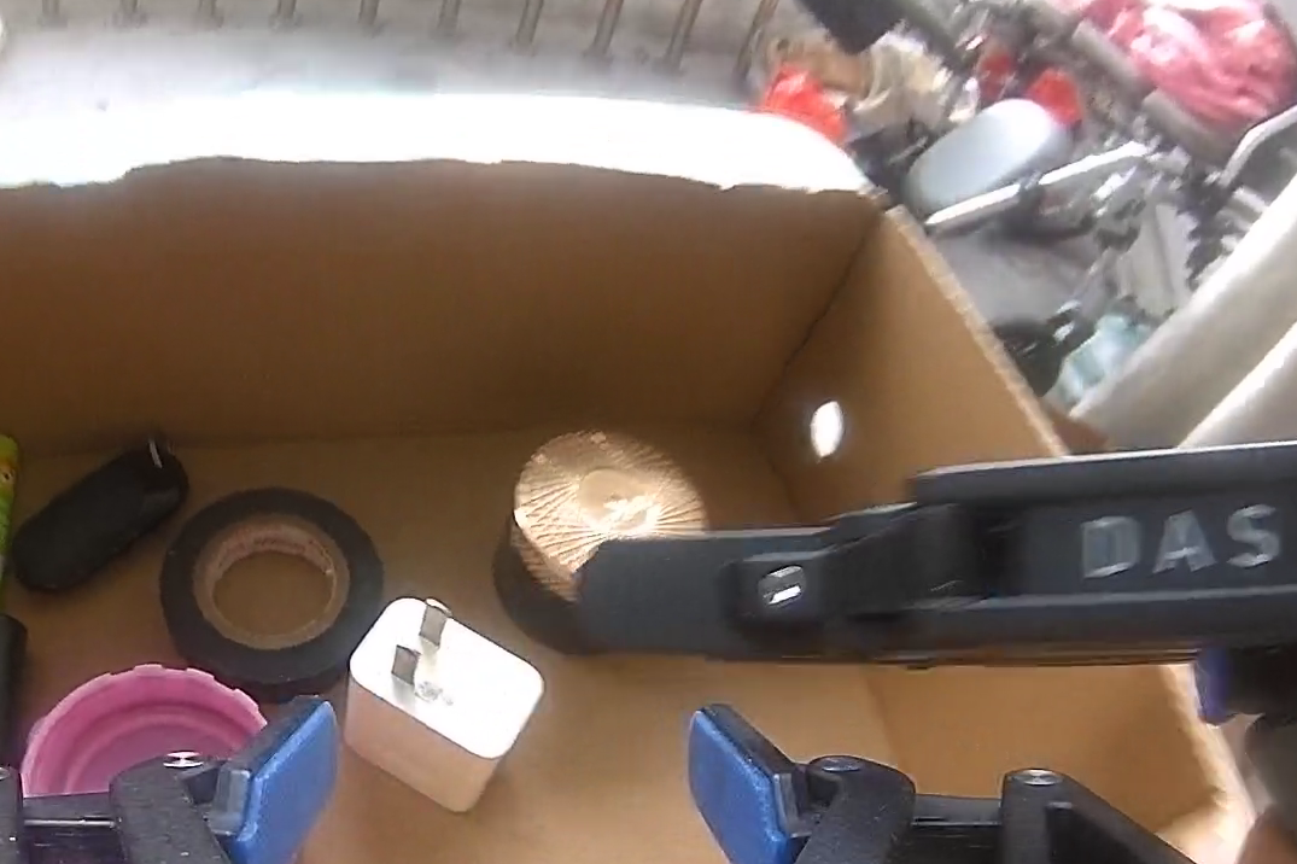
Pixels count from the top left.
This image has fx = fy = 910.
(1) relative to the white plug adapter, is the black fob down or up in the photo
Solution: up
(2) Quick check: is the white plug adapter more than 2 centimetres wide? Write 1 for yes and 0 for no.
Solution: 1
(3) In the wrist camera image, which vertical direction is the cardboard box @ column 367, row 278 from the black tape roll? Reply with down or up.
Solution: up
(4) Seen in the photo, is the black fob positioned left or right of the white plug adapter?
Solution: left
(5) In the wrist camera image, does the cardboard box @ column 367, row 278 need to be moved right or left to be at the black fob?
Solution: left
